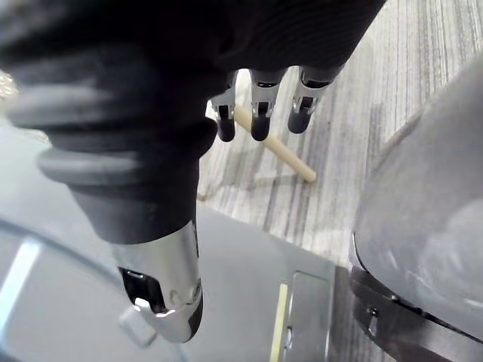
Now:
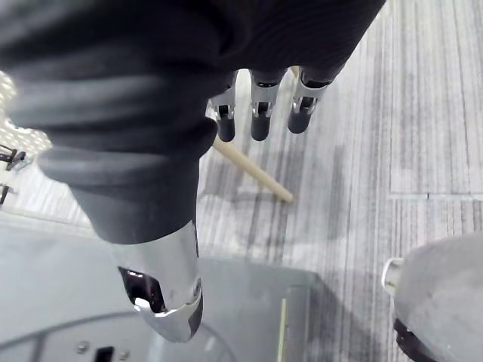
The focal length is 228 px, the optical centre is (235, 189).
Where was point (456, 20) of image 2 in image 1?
out of view
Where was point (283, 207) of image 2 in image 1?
[304, 189]
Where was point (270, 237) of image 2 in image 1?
[288, 225]
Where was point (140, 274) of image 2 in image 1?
on the gripper
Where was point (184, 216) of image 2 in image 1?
on the gripper
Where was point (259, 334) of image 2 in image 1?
[226, 322]
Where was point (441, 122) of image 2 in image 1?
out of view
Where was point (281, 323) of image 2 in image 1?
[274, 319]
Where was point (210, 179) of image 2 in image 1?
[228, 169]
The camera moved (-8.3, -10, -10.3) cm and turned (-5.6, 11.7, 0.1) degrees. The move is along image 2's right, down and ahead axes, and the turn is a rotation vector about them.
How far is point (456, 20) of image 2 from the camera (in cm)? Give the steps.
Match in image 1: out of view, so can't triangulate
Depth ≈ 51.5 cm
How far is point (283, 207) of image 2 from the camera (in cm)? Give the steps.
Match in image 1: (304, 189)
Lens distortion: small
Without the rotation = (304, 189) rotated by (5.6, -11.7, -0.1) degrees = (256, 167)
Parallax in y = 167 − 207 = -40 px
Pixels from centre = 167 − 189 = -22 px
Depth = (focal length × move down − pixels from centre × move ahead) / parallax = (228 × (-10) − (-22) × (-10.3)) / (-40) = (-2280 − 226.6) / (-40) = -2506.6 / (-40) = 62.7 cm
